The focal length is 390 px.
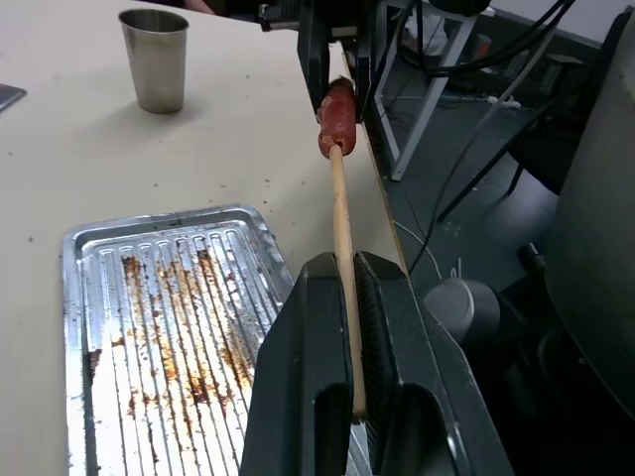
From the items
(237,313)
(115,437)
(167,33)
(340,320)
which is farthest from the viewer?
(167,33)

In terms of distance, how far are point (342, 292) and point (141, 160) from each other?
1.066ft

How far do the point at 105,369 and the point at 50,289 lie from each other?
0.235 ft

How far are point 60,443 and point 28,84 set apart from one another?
369mm

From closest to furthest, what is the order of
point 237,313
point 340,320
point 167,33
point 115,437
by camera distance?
1. point 340,320
2. point 115,437
3. point 237,313
4. point 167,33

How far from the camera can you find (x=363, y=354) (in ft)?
0.243

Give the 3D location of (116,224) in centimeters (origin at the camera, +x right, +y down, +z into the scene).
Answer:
(-14.4, -1.1, 27.9)

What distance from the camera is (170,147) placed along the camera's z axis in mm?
365

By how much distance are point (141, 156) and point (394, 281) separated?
0.333m

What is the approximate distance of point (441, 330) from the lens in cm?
6.8

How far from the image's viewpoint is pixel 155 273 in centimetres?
26.1

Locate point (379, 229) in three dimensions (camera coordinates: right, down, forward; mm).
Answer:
(55, -9, 341)

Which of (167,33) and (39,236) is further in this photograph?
(167,33)

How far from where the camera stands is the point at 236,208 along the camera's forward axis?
313 millimetres

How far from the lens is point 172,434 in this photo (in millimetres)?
196

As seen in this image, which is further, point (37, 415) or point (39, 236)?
point (39, 236)

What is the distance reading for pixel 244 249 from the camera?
0.954 feet

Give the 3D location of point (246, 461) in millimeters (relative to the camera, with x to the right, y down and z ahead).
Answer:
(-10, 31, 54)

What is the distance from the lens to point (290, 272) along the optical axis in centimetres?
28.6

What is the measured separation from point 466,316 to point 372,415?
1.341 feet

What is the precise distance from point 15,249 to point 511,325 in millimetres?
456

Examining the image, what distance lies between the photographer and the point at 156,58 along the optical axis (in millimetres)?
363

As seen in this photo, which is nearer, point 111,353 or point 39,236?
point 111,353
